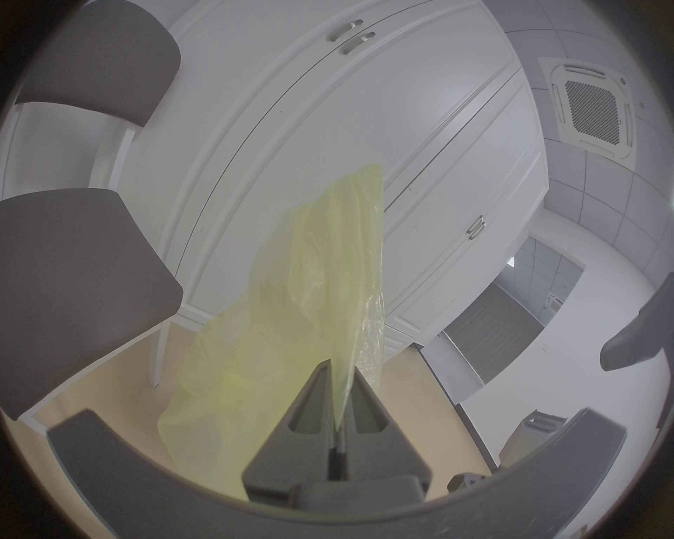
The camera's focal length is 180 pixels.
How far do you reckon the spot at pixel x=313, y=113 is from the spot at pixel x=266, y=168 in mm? 168
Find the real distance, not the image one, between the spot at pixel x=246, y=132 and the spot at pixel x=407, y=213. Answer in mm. 495
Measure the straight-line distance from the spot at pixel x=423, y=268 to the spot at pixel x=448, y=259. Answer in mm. 133
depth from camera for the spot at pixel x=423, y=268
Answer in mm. 696
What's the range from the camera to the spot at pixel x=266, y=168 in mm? 376
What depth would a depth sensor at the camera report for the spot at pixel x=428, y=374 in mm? 1865
